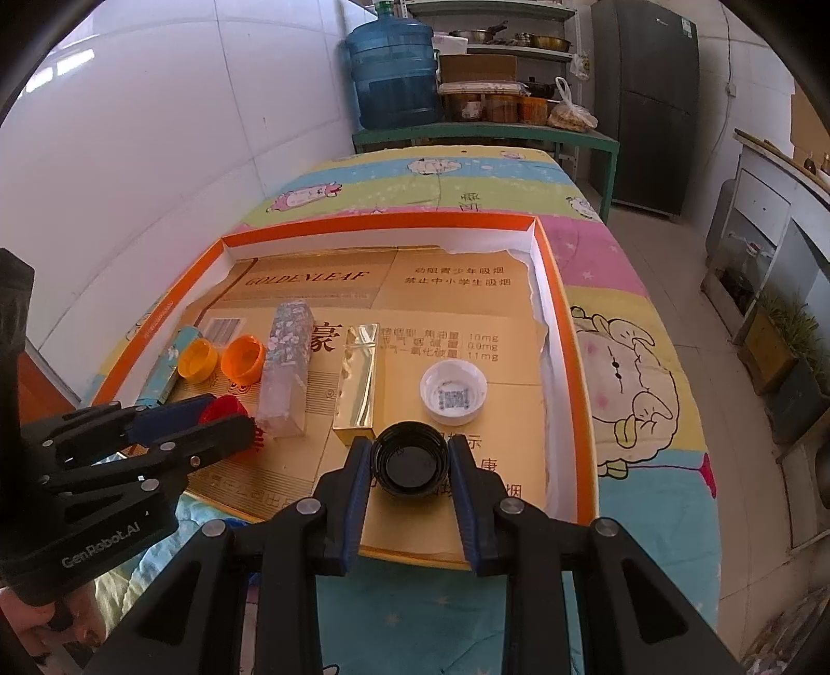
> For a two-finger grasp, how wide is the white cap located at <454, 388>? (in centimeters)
3.0cm, roughly.
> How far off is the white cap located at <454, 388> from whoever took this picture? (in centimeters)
About 14.6cm.
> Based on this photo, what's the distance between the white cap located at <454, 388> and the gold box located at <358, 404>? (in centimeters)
It comes to 4.4cm.
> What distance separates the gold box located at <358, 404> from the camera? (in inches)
Depth: 5.4in.
